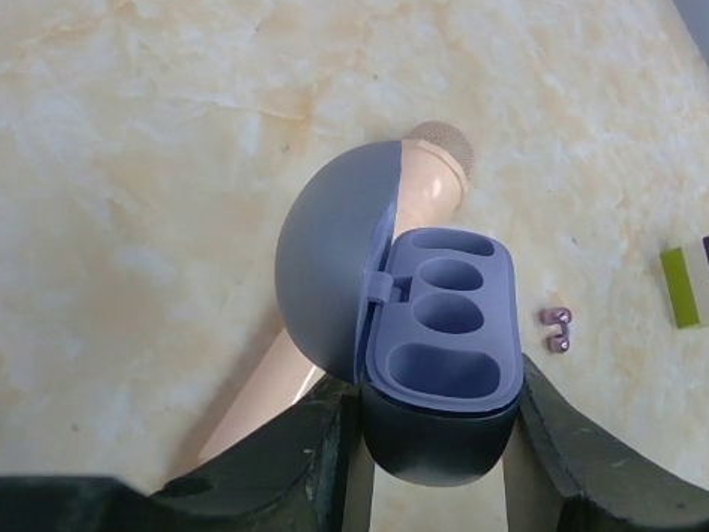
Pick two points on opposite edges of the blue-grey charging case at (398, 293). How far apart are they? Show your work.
True span ≈ 6.1 cm
Endpoints: (316, 173), (504, 447)
Span in the image = √((504 - 316)² + (447 - 173)²) = 332 px
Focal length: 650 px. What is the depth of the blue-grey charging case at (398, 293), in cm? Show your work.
Distance from the camera = focal length · true span / span in the image = 650 · 6.1 / 332 = 11.9 cm
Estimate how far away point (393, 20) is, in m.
0.412
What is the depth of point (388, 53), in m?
0.401
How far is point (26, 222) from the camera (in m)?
0.248
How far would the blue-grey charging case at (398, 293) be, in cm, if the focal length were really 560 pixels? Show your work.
Distance from the camera = focal length · true span / span in the image = 560 · 6.1 / 332 = 10.3 cm
